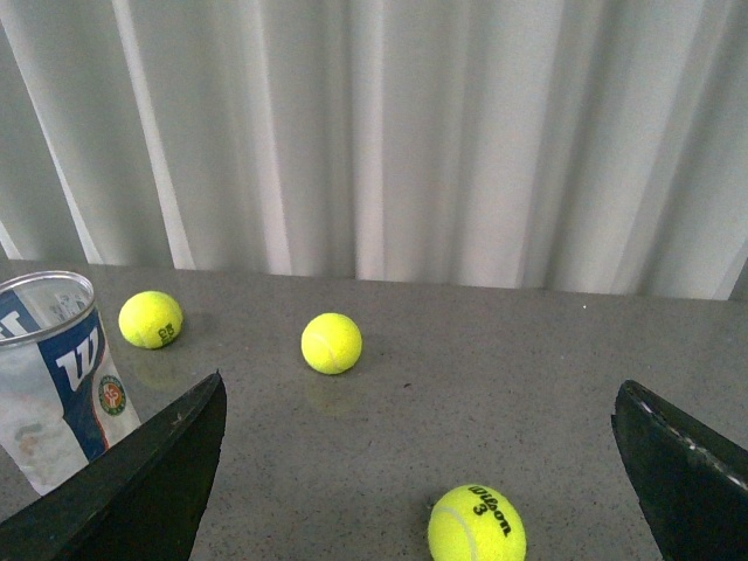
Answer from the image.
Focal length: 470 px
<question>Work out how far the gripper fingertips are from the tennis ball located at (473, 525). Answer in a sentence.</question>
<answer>The distance from the fingertips to the tennis ball located at (473, 525) is 10.1 in.</answer>
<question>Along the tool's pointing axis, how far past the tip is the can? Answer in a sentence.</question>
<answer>The along-axis distance from the fingertips to the can works out to 4.9 in.</answer>
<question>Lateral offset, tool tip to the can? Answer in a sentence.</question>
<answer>The arm's lateral step to align the jaws with the can is 7.5 in to the left.</answer>
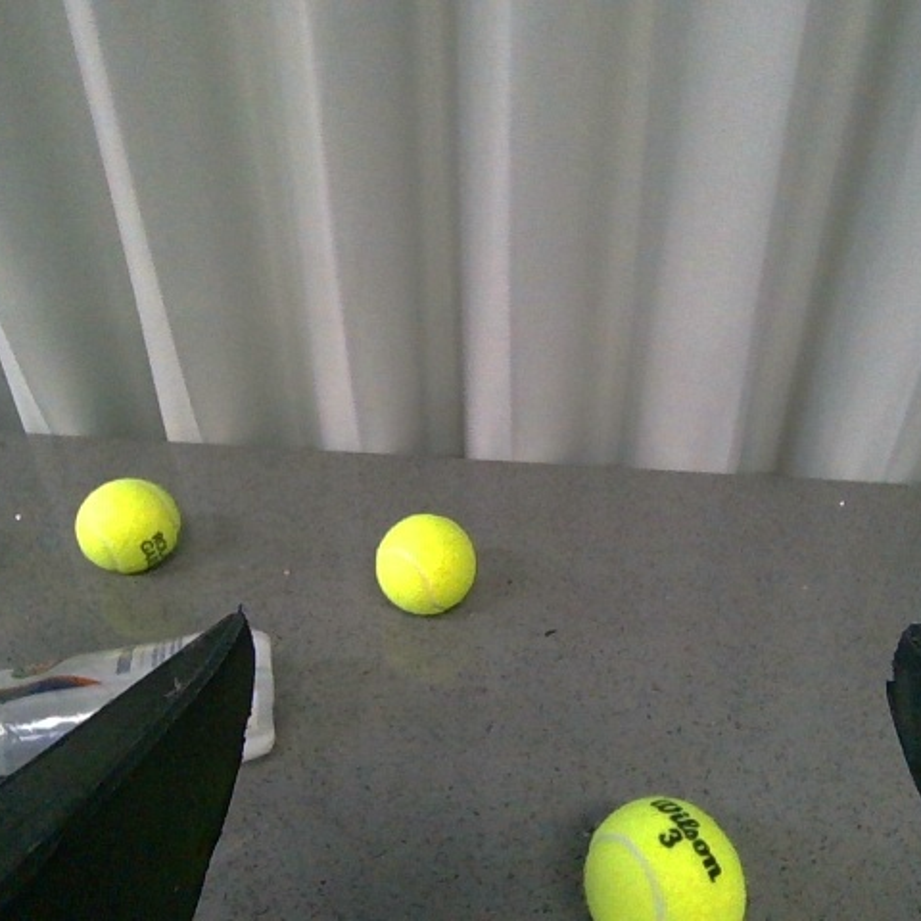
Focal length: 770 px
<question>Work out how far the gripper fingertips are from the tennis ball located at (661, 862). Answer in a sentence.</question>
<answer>The distance from the fingertips to the tennis ball located at (661, 862) is 10.1 in.</answer>
